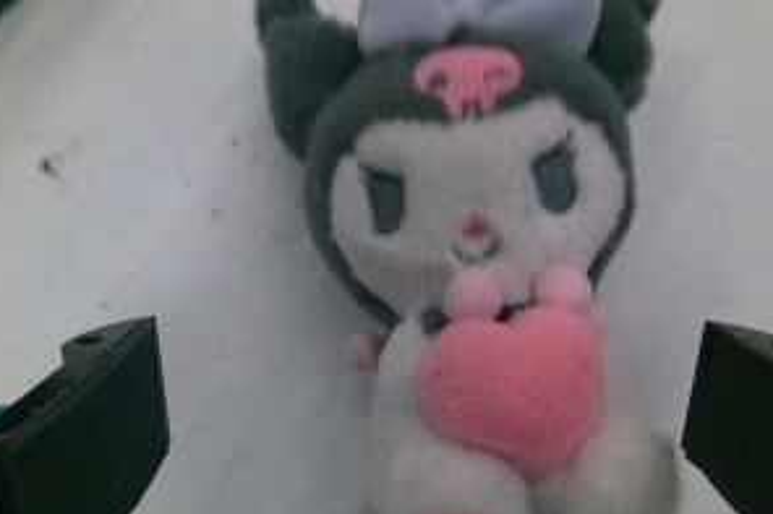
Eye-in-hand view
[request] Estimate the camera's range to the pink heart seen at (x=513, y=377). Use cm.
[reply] 8.4 centimeters
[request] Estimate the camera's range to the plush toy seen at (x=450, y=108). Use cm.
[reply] 9.6 centimeters
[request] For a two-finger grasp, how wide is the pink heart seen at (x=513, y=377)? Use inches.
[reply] 1.1 inches
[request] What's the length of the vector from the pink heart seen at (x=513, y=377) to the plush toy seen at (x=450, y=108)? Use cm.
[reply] 4.6 centimeters
